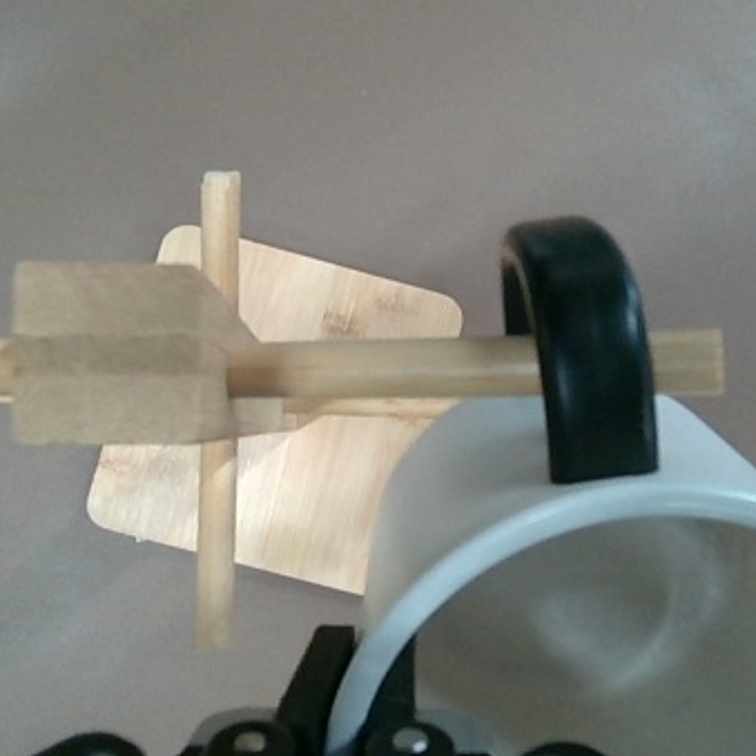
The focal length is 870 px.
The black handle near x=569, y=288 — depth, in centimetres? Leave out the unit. 12
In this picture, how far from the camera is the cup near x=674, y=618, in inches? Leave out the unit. 8
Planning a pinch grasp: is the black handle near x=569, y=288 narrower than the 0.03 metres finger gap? yes
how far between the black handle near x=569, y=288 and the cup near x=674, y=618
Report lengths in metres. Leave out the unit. 0.12
